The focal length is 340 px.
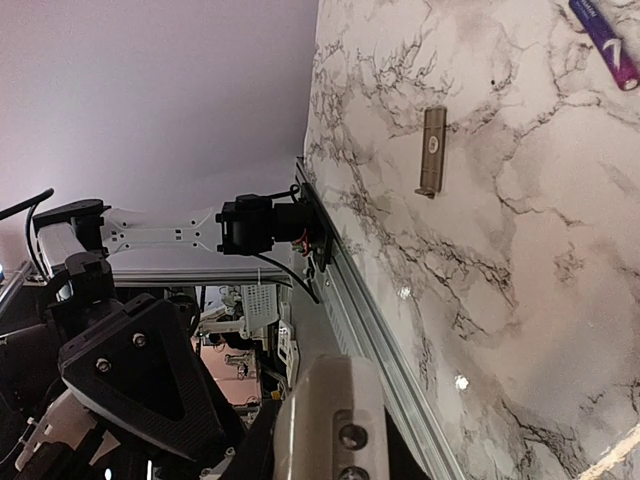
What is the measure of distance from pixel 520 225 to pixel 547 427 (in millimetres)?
96

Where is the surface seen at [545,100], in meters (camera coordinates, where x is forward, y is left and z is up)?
(0.119, -0.102, 0.060)

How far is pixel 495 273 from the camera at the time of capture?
161 millimetres

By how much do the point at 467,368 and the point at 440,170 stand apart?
0.123 m

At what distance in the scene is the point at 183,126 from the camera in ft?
2.086

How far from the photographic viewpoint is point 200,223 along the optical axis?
0.479 metres

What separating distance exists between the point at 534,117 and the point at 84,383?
228 millimetres

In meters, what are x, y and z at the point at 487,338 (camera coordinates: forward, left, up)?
(0.164, -0.094, -0.054)

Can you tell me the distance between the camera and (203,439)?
0.100m

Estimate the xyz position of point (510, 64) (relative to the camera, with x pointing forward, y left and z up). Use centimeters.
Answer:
(13.6, -9.8, 8.5)

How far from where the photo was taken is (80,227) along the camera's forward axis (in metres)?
0.426

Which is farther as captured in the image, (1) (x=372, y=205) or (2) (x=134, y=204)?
(2) (x=134, y=204)

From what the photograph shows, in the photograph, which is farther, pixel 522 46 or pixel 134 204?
pixel 134 204

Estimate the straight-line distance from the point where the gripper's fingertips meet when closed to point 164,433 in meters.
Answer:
0.058

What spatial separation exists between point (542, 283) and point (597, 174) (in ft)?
0.177

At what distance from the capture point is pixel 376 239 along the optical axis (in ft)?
1.042

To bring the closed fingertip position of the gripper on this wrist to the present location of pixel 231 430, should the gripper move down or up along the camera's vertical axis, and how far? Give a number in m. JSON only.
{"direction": "down", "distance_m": 0.056}

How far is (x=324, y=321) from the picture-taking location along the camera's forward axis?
51.1cm

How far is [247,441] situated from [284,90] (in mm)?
652

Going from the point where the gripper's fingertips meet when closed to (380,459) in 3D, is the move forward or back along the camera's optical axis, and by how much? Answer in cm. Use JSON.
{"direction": "back", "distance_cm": 4.2}

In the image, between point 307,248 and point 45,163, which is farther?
point 45,163

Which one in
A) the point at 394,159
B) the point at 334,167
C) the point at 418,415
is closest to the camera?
the point at 418,415

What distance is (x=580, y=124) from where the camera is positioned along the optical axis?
0.102 m

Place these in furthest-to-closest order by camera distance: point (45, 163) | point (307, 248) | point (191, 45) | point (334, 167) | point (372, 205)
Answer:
point (45, 163) > point (191, 45) > point (307, 248) > point (334, 167) > point (372, 205)

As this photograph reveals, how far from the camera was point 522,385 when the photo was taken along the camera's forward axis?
0.134m

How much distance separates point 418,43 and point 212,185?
575mm

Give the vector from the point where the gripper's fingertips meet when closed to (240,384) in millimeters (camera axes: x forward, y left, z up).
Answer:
(3320, 768, -1522)
